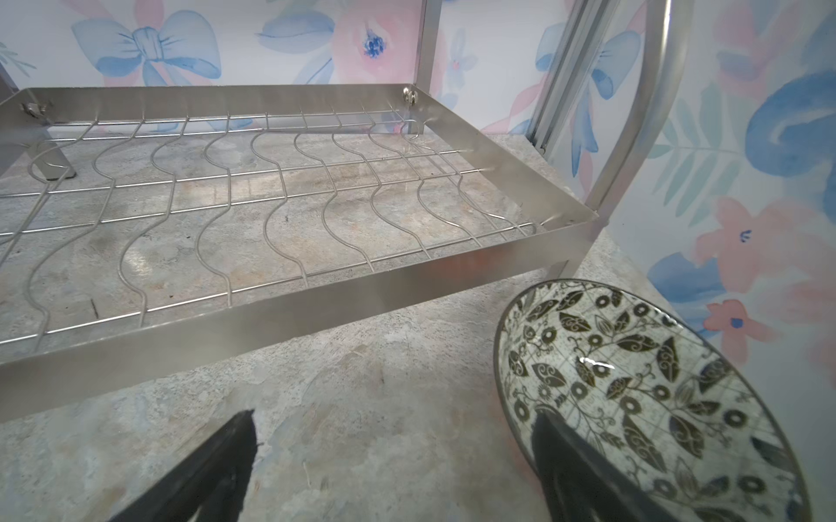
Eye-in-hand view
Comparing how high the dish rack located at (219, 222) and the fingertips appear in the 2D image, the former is higher.
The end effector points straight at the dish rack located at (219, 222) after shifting 15.2 centimetres to the left and 0.0 centimetres up.
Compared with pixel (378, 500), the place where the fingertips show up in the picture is higher.
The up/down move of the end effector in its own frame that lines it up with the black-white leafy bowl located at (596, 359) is 4.2 centimetres down.
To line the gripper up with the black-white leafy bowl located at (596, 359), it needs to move 12.3 centimetres to the right.
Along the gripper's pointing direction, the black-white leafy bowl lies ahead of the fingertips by 6.9 centimetres.
